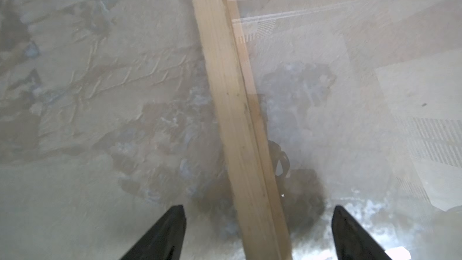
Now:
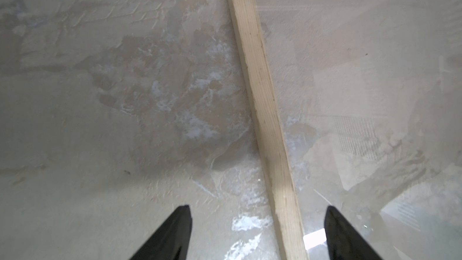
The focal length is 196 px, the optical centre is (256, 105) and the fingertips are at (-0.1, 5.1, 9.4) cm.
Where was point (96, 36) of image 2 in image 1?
[114, 107]
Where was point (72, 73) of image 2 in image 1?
[91, 155]
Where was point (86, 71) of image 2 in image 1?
[105, 152]
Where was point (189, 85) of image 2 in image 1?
[226, 162]
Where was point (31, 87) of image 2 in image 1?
[51, 174]
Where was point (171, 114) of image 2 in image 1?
[204, 202]
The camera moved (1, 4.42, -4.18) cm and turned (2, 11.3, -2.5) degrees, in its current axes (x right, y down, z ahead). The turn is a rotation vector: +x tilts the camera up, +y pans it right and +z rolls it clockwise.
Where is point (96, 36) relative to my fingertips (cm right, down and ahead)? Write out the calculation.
Same point in image 1: (114, 107)
Lens distortion: small
With the camera's turn undone = (114, 107) rotated by (-2, -11.3, 2.5) degrees = (44, 107)
Parallax in y = 107 − 36 = 71 px
Pixels from centre = 107 − 105 = 2 px
Depth = (focal length × move down − pixels from centre × move ahead) / parallax = (196 × 4.42 − 2 × (-4.18)) / 71 = (866.32 − (-8.36)) / 71 = 874.68 / 71 = 12.3 cm
Right of the camera ≈ -10.0 cm
Down from the camera ≈ -4.1 cm
From the fingertips = (right, down, depth) − fingertips = (-10.0, -4.1, 12.3) − (-0.1, 5.1, 9.4) = (-9.9, -9.2, 2.9) cm
If I closed now, would that point be between the fingertips? no
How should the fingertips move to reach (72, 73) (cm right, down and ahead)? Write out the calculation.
Same point in image 1: (91, 155)
Lens distortion: small
With the camera's turn undone = (91, 155) rotated by (-2, -11.3, 2.5) degrees = (5, 165)
Parallax in y = 165 − 73 = 92 px
Pixels from centre = 165 − 105 = 60 px
Depth = (focal length × move down − pixels from centre × move ahead) / parallax = (196 × 4.42 − 60 × (-4.18)) / 92 = (866.32 − (-250.8)) / 92 = 1117.12 / 92 = 12.1 cm
Right of the camera = (x − centre x) × depth / focal length = (72 − 256) × 12.1 / 196 = -11.4 cm
Down from the camera = (y − centre y) × depth / focal length = (73 − 105) × 12.1 / 196 = -2.0 cm
From the fingertips = (right, down, depth) − fingertips = (-11.4, -2.0, 12.1) − (-0.1, 5.1, 9.4) = (-11.3, -7.1, 2.7) cm
If I closed now, would that point be between the fingertips? no
